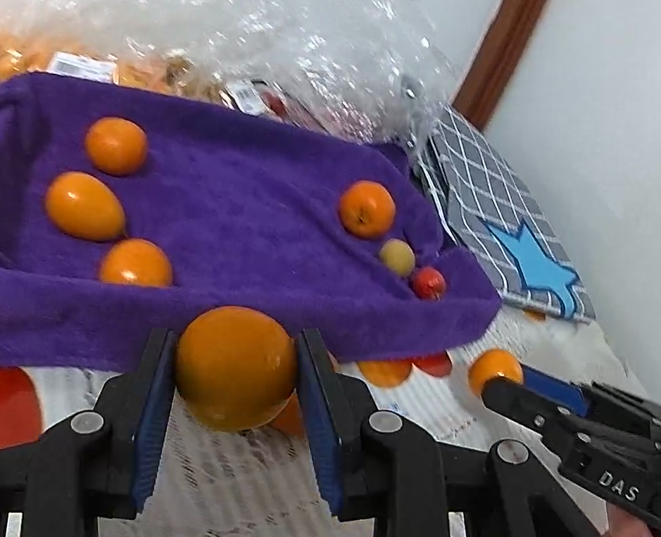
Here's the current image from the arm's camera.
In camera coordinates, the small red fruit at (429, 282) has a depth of 29.5cm.
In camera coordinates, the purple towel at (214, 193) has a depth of 28.7cm.
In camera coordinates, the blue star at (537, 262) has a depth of 46.0cm.
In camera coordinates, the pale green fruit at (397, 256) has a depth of 30.5cm.
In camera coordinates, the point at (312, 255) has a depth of 28.8cm.
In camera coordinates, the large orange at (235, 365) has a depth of 10.1cm.
